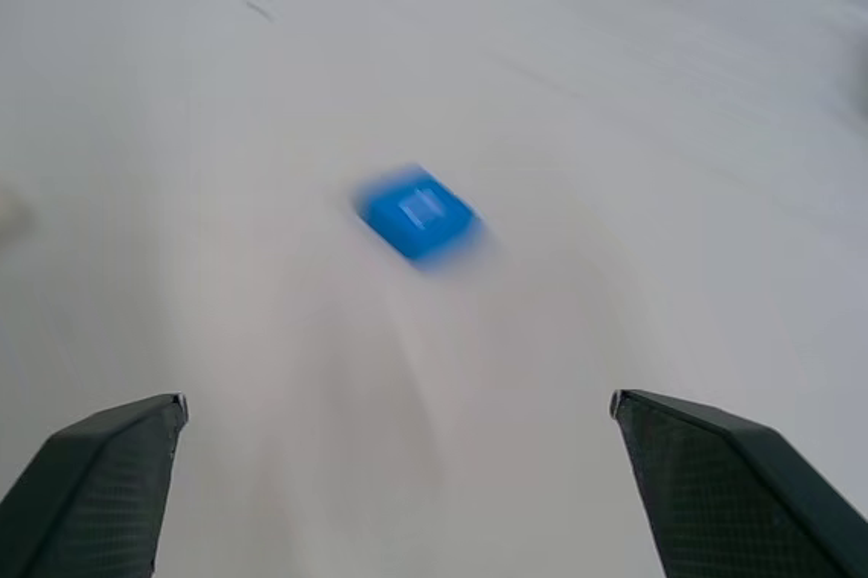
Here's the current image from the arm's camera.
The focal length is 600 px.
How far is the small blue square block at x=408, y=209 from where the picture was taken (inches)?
8.4 inches
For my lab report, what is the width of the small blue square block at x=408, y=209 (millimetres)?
36 millimetres
